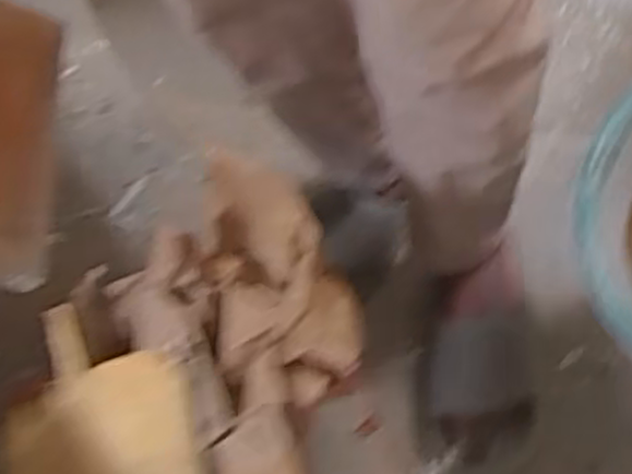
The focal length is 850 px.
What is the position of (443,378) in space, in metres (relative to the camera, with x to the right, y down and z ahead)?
(0.120, 0.131, 0.790)

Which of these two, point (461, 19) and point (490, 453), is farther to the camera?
point (490, 453)

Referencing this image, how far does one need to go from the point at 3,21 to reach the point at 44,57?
3.5cm

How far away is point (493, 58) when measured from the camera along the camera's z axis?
19.82 inches

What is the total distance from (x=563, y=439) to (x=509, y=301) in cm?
13.6

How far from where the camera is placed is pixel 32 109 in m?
0.592

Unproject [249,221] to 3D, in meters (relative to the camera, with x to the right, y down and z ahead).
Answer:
(-0.046, -0.012, 0.623)

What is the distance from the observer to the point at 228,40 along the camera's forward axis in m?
0.589

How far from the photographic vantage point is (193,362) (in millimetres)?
569

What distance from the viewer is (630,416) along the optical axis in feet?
2.553

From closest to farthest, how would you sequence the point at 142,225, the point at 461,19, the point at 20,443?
the point at 461,19 → the point at 20,443 → the point at 142,225

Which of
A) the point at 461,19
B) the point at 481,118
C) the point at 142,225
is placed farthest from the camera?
the point at 142,225

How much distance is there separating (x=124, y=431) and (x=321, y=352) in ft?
0.438

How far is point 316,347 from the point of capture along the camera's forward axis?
0.554 meters

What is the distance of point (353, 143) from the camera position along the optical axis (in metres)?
0.794

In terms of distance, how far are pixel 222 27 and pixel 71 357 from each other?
0.238 meters

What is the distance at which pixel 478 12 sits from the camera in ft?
1.551

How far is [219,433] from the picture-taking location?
0.555 m

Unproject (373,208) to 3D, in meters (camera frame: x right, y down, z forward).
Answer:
(0.060, -0.029, 0.857)

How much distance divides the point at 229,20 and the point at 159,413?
25.7 centimetres

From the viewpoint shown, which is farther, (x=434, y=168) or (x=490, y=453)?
(x=490, y=453)

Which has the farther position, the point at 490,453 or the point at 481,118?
the point at 490,453

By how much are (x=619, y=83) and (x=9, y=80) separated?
0.863 m
